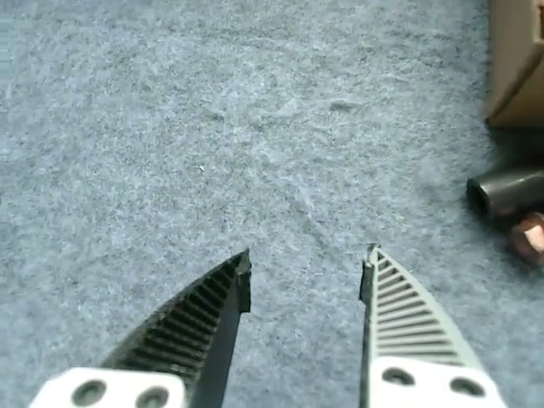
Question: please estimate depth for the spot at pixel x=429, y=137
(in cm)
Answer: Around 15.8 centimeters

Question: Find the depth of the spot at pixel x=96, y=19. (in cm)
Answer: Around 22.0 centimeters

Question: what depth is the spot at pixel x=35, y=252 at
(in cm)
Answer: Around 18.7 centimeters

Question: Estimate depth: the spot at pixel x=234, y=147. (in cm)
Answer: Around 17.7 centimeters

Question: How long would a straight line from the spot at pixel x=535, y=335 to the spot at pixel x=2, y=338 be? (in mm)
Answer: Around 221 millimeters

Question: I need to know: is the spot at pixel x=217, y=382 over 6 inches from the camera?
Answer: No

